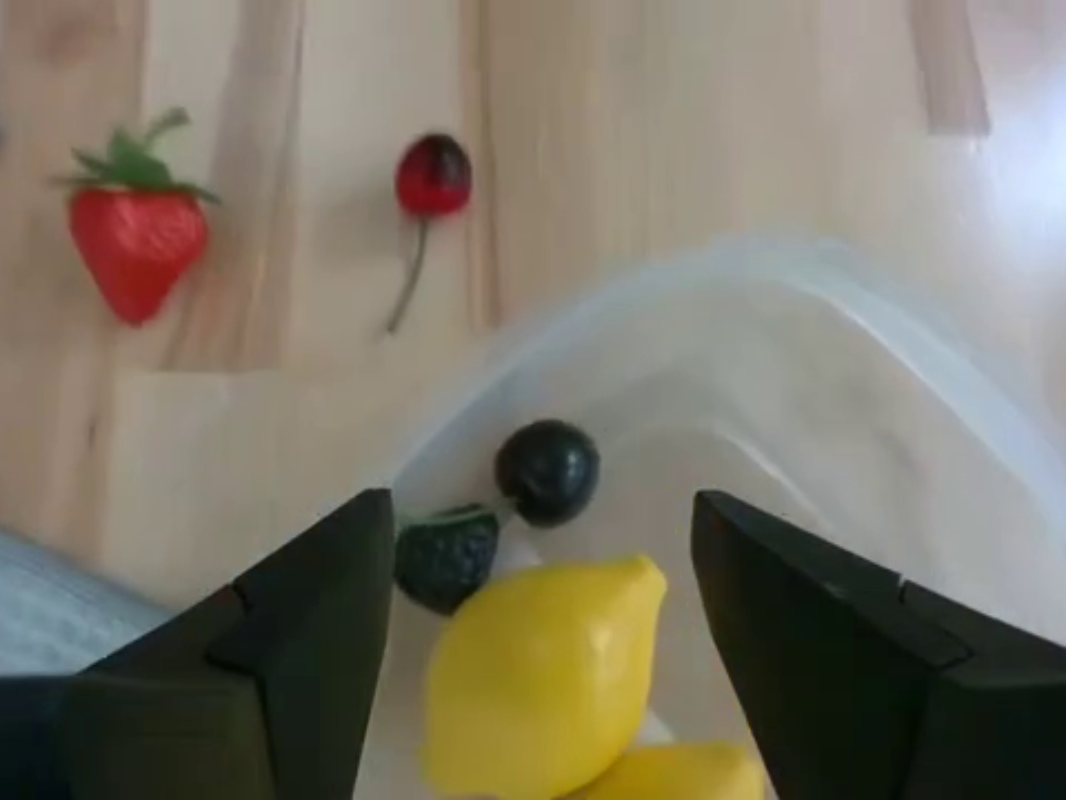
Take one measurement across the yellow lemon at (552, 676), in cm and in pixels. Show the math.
Real size ≈ 4.5 cm
Opposite edges: (428, 672), (652, 680)
Size in pixels = √((652 − 428)² + (680 − 672)²) = 224 px
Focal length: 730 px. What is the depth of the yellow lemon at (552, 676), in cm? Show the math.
Distance from the camera = focal length × real size ÷ size in pixels = 730 × 4.5 ÷ 224 = 14.7 cm
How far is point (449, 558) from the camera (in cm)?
16.1
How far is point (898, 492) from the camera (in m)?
0.199
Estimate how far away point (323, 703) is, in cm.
7.3
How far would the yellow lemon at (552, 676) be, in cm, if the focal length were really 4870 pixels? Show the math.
Distance from the camera = focal length × real size ÷ size in pixels = 4870 × 4.5 ÷ 224 = 97.8 cm
